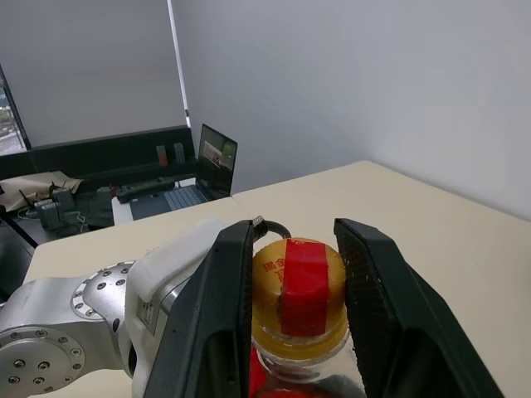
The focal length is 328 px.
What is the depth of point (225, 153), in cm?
86.2
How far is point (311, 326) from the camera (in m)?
0.081
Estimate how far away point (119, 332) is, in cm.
18.9
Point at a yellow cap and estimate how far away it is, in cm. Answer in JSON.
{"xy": [298, 290], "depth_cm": 7.9}
